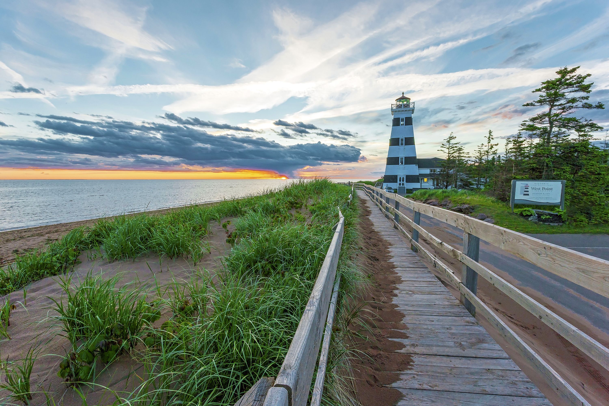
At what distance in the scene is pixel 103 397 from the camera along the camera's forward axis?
1.73 m

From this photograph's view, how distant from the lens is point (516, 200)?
1359 centimetres

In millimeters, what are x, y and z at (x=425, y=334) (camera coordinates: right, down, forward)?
(1464, 1588, 2891)

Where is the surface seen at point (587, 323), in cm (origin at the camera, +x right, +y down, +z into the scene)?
(530, 226, 448)

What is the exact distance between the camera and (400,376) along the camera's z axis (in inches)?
90.8

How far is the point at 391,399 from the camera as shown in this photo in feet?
6.80

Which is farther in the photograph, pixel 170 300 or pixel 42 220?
pixel 42 220

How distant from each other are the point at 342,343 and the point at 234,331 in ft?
3.88

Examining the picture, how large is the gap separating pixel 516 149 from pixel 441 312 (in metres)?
25.3

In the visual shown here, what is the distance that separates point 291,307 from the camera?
8.61 ft

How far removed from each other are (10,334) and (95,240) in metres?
3.15

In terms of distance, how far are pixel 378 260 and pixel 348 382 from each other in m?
3.53

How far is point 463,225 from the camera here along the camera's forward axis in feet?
11.1

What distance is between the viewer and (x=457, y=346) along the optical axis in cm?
266

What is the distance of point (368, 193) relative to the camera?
899 inches

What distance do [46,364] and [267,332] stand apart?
72.8 inches

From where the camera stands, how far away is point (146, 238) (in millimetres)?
4887

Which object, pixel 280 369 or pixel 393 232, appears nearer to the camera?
pixel 280 369

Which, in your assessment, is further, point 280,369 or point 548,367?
point 548,367

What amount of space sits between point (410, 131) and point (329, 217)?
32.0m

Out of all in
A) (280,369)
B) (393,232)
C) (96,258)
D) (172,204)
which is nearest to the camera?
(280,369)

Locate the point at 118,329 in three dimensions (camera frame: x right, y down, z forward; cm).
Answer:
(-170, 115, 218)

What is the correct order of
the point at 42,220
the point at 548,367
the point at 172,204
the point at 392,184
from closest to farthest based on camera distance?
the point at 548,367 → the point at 42,220 → the point at 172,204 → the point at 392,184
